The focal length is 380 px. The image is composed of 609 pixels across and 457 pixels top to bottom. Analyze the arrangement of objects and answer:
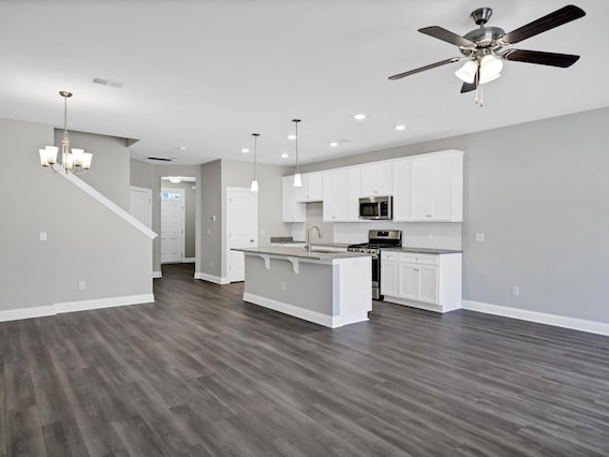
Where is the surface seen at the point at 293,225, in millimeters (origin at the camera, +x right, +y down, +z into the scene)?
(-271, -66, 9385)

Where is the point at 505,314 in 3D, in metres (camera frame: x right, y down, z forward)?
(2.87, 1.23, 5.38)

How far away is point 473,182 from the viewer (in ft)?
19.0

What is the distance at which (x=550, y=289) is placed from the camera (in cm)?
493

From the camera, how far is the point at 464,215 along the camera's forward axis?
19.3 feet

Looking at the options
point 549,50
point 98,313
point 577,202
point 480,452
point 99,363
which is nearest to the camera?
point 480,452

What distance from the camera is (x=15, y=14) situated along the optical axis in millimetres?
2645

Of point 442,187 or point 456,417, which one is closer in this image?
point 456,417

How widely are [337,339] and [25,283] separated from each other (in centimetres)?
436

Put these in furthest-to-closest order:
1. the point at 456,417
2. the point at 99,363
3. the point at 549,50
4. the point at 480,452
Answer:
the point at 99,363 > the point at 549,50 > the point at 456,417 > the point at 480,452

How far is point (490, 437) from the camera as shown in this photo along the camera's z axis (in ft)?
7.60

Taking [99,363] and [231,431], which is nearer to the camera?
[231,431]

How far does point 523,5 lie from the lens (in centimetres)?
242

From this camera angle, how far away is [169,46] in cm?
306

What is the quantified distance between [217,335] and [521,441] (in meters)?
3.25

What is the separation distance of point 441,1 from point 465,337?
351 cm

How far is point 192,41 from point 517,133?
14.7ft

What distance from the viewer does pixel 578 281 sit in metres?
4.69

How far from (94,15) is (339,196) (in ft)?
18.3

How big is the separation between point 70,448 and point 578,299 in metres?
5.38

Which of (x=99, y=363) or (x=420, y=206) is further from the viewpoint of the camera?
(x=420, y=206)

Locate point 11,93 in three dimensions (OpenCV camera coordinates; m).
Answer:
(-3.21, -1.47, 4.27)

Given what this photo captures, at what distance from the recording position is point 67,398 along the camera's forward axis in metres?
2.91
